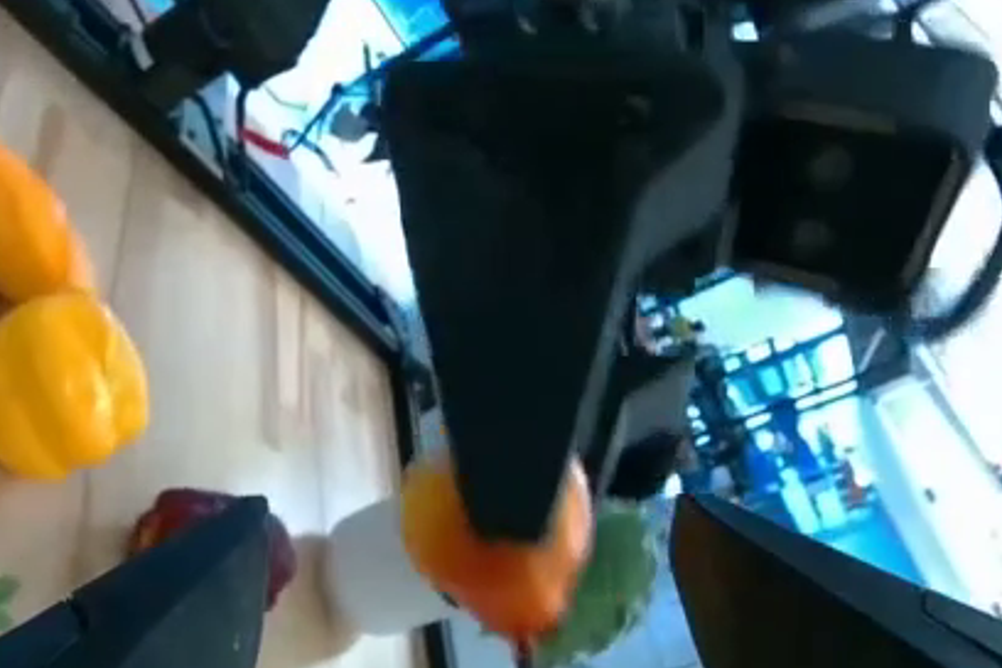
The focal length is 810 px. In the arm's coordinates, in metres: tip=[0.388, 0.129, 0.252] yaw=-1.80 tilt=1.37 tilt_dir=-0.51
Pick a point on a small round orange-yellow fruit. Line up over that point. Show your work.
Small round orange-yellow fruit: at (509, 580)
Where the gripper would land: (494, 537)
Gap right in the picture: about 0.015 m
Gap up in the picture: about 0.006 m (measured parallel to the ground, though from here the point appears below the landing spot)
Picture right, in the arm's axes = (cos(yaw), sin(yaw)) = (cos(-1.80), sin(-1.80)) = (-0.227, -0.974)
Picture up, in the arm's axes = (-sin(yaw), cos(yaw)) = (0.974, -0.227)
Move = gap right * picture right + gap up * picture up = 0.015 * (-0.227, -0.974) + 0.006 * (0.974, -0.227) = (0.002, -0.016) m
Goal = tip + move = (0.388, 0.129) + (0.002, -0.016) = (0.390, 0.113) m
Length of the move = sqrt(0.002^2 + (-0.016)^2) = 0.016 m
Lined up before moving (within 0.02 m)? 0.016 < 0.02, so yes
